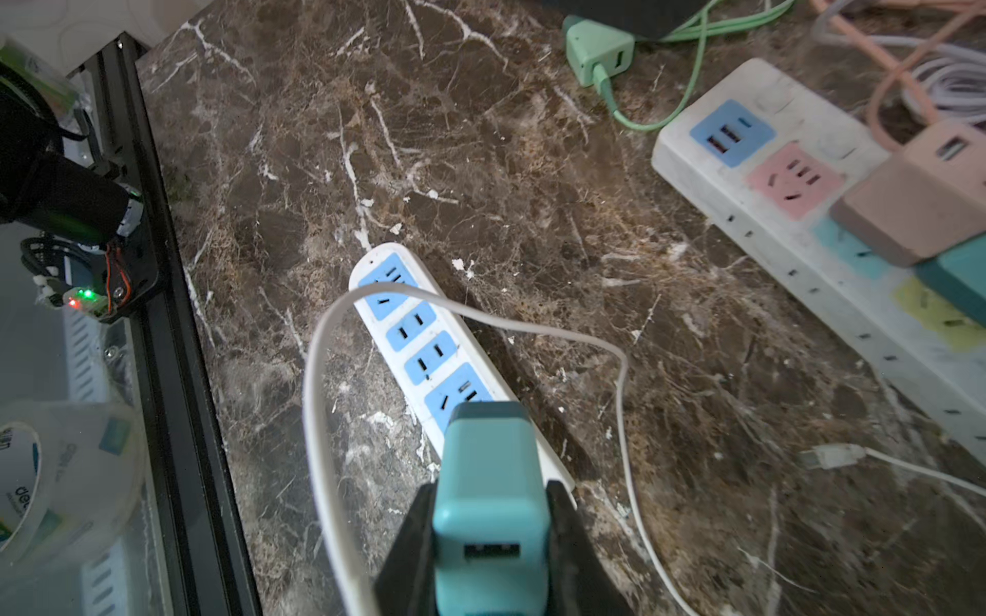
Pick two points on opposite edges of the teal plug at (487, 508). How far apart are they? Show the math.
True size ≈ 2.5 cm
Edges: (434, 508), (548, 508)
Size in the image = 548 − 434 = 114 px
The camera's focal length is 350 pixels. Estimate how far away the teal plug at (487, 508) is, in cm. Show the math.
Depth = focal length × true size / size in the image = 350 × 2.5 / 114 = 7.7 cm
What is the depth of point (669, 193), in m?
0.234
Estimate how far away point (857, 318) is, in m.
0.171
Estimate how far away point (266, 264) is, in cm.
29.8
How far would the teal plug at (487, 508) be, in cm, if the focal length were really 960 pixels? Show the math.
Depth = focal length × true size / size in the image = 960 × 2.5 / 114 = 21.1 cm
